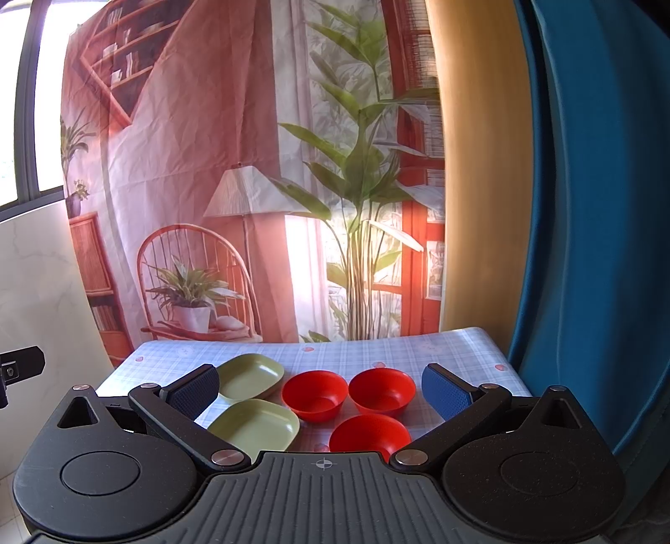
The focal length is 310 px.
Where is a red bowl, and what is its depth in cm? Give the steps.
Pixel: (315, 395)
Opposite edges: (281, 396), (346, 396)
Size in the image = 346 - 281 = 65 px
Physical size ≈ 11.7 cm
Depth = focal length · physical size / size in the image = 310 · 11.7 / 65 = 55.8 cm
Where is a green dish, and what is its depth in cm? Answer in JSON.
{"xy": [256, 425], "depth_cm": 51.7}
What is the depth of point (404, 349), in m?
0.719
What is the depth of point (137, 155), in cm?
75.8
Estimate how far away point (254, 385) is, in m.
0.633
